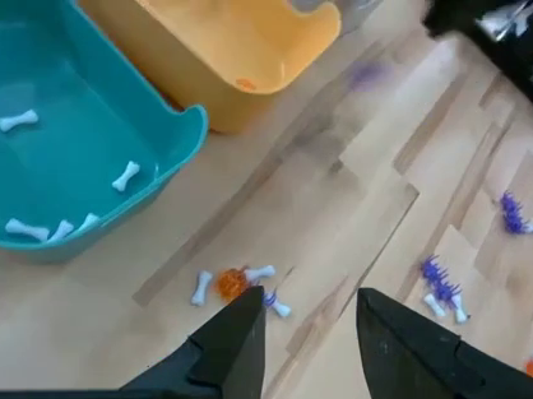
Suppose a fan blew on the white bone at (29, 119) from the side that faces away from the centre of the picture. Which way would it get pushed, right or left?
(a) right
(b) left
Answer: a
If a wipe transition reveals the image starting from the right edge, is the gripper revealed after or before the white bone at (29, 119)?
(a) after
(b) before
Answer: b
